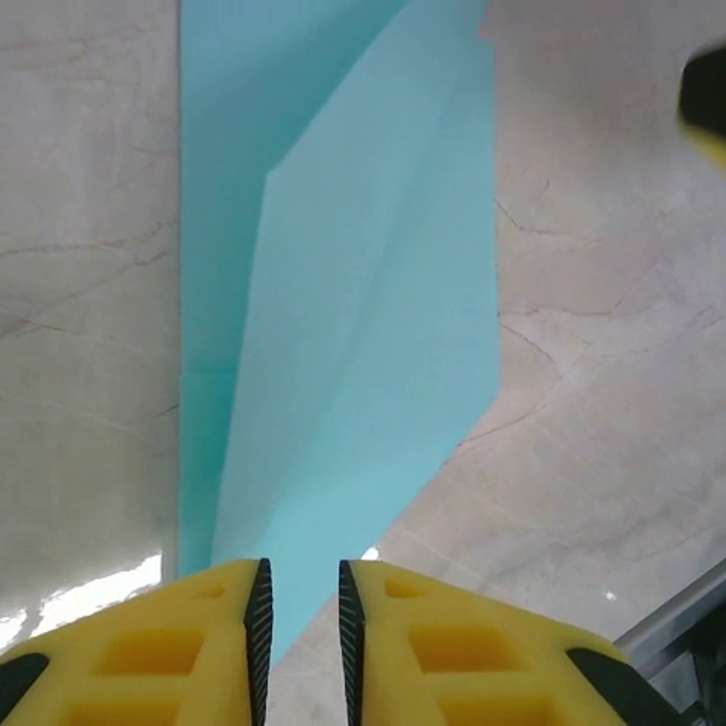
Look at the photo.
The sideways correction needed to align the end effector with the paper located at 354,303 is 1.4 centimetres right.
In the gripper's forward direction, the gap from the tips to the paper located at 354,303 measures 8.3 centimetres.
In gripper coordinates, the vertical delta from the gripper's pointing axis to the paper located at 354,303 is 1.7 centimetres up.
